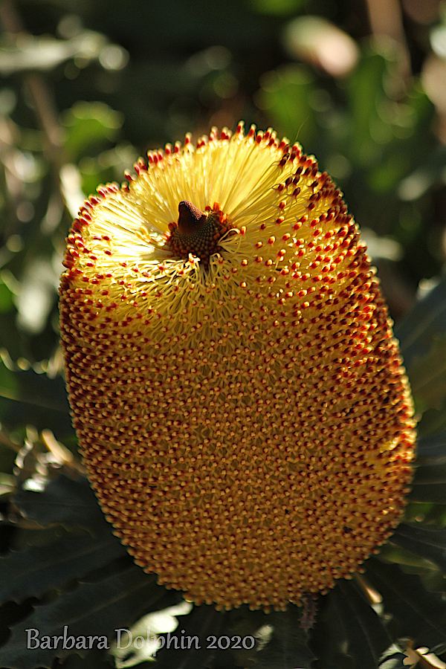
The estimated depth of the flower spike cone @ [235, 372] from the camera is 232 millimeters.
In real life, the flower spike cone @ [235, 372] is about 115 millimeters long.
The breadth of the flower spike cone @ [235, 372] is about 79 millimeters.
